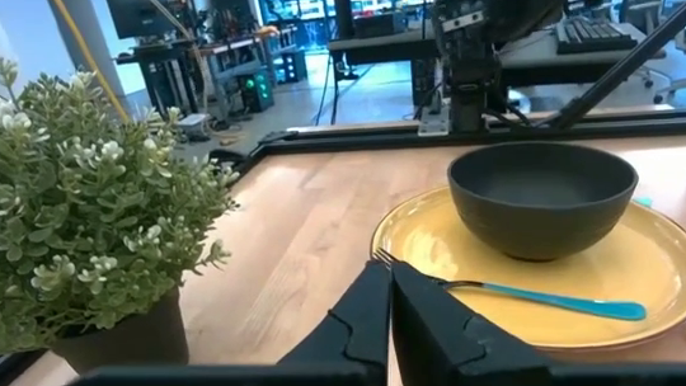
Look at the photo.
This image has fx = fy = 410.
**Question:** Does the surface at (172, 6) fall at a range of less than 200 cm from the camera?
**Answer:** nope

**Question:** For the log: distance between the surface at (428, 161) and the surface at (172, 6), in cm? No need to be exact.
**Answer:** A string stretched from the surface at (428, 161) to the surface at (172, 6) would measure 432 cm.

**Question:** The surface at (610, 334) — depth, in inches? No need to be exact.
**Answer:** The z-distance from the camera to the surface at (610, 334) is 10 in.

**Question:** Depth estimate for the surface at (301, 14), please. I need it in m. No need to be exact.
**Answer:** Measured from the camera, the surface at (301, 14) is 4.81 m away.

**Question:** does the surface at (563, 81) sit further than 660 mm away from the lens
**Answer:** yep

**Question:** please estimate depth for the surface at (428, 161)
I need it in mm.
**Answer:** Seen from the camera, the surface at (428, 161) lies at a depth of 617 mm.

